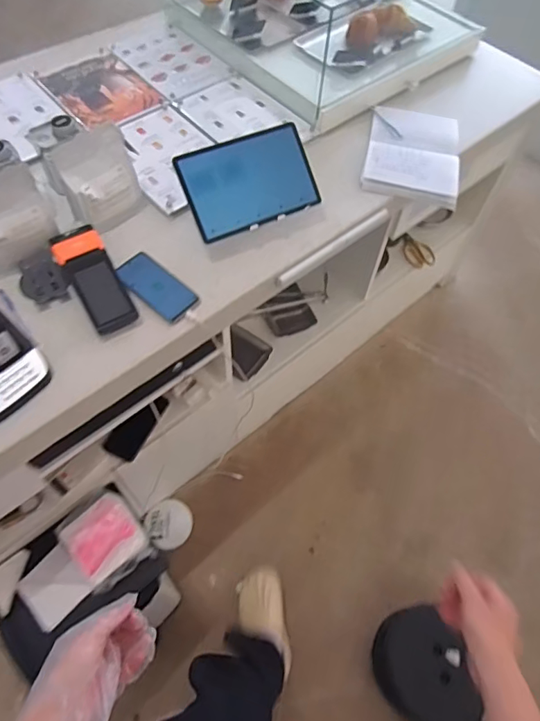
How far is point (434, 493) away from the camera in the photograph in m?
1.57

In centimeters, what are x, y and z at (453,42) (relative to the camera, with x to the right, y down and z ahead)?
(48.3, -83.4, 122.5)

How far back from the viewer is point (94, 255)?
0.86m

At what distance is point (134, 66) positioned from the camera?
118.1 cm

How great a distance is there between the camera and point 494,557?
4.815ft

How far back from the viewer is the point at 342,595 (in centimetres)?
142.4

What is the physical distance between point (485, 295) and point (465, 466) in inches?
27.56

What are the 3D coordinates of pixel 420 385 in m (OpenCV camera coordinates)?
(0.526, 0.084, 1.723)

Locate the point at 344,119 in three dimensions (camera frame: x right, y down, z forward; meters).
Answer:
(0.177, -0.570, 1.120)

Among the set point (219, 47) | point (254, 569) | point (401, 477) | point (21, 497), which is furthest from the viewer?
point (401, 477)

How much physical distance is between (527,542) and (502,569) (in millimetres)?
114

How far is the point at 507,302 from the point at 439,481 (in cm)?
79.3

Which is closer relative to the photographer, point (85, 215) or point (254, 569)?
point (85, 215)

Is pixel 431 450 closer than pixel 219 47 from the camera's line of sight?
No

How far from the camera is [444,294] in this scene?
1.90 metres

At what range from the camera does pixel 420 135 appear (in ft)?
3.60

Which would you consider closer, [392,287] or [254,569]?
[254,569]

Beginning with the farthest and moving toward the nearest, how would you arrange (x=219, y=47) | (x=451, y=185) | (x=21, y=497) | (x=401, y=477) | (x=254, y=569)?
(x=401, y=477) > (x=254, y=569) > (x=219, y=47) > (x=451, y=185) > (x=21, y=497)

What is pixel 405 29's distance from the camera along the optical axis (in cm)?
120.0

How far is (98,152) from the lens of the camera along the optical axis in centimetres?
85.3

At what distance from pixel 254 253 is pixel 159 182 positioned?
0.26m

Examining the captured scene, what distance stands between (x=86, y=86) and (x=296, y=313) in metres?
0.79

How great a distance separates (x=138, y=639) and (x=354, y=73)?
47.39 inches
